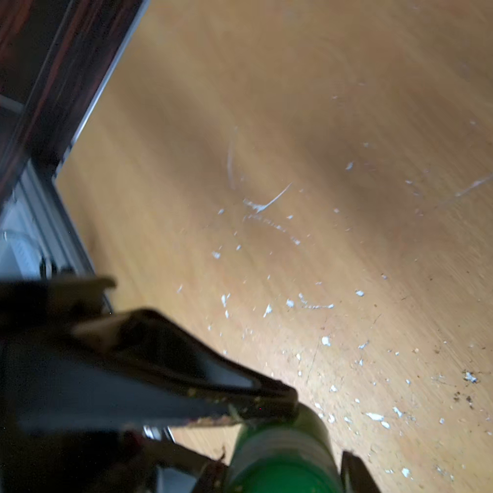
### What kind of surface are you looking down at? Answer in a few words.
A light brown wood-look surface

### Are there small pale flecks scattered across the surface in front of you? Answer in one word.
Yes

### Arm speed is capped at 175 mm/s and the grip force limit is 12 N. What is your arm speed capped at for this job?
My arm speed is capped at 175 mm/s.

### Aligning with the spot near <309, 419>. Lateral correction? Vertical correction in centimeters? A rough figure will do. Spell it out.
right: one centimetre; up: one centimetre

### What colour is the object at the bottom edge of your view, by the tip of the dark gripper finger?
It is green.

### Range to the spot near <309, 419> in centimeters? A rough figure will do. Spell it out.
ten centimetres

